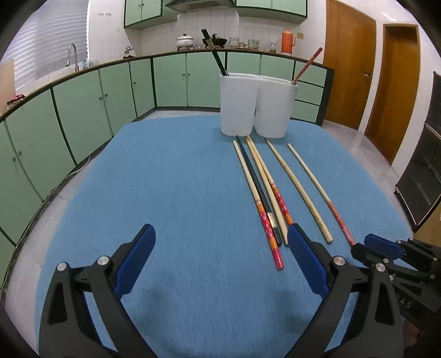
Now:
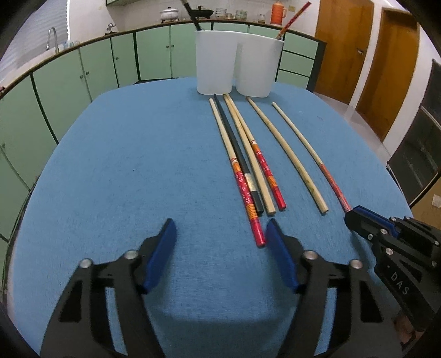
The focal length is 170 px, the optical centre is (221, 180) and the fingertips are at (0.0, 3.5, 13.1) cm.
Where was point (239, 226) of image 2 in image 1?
[264, 254]
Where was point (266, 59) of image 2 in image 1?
[283, 103]
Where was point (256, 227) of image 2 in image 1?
[277, 255]
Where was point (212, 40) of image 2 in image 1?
[235, 86]
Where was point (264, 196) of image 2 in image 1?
[283, 231]
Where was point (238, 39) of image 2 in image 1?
[258, 85]
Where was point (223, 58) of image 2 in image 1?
[245, 103]
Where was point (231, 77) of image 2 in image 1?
[252, 120]
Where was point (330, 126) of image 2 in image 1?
[338, 164]
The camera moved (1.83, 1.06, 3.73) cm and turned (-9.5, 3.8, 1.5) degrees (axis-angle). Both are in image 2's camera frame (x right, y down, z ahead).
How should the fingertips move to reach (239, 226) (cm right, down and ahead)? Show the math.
In image 1: (264, 254)
Lens distortion: too large to triangulate
Depth ≈ 12.5 cm
Right of the camera = (x − centre x) × depth / focal length = (239 − 221) × 12.5 / 170 = 1.3 cm
Down from the camera = (y − centre y) × depth / focal length = (226 − 180) × 12.5 / 170 = 3.4 cm
Offset = (right, down, depth) − fingertips = (1.3, 3.4, 12.5) − (0.0, 3.5, 13.1) = (1.3, -0.1, -0.6) cm
Between the fingers? yes
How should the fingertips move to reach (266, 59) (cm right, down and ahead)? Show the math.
In image 1: (283, 103)
Lens distortion: too large to triangulate
Depth ≈ 22.7 cm
Right of the camera ≈ 7.6 cm
Down from the camera ≈ -20.5 cm
Offset = (right, down, depth) − fingertips = (7.6, -20.5, 22.7) − (0.0, 3.5, 13.1) = (7.6, -24.0, 9.6) cm
Between the fingers? no
